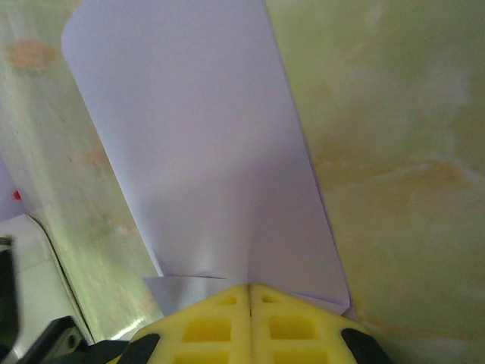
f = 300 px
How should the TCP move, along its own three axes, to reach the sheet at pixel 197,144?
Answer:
Left by 0.016 metres, up by 0.045 metres, forward by 0.016 metres
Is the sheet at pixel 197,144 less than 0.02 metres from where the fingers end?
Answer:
No
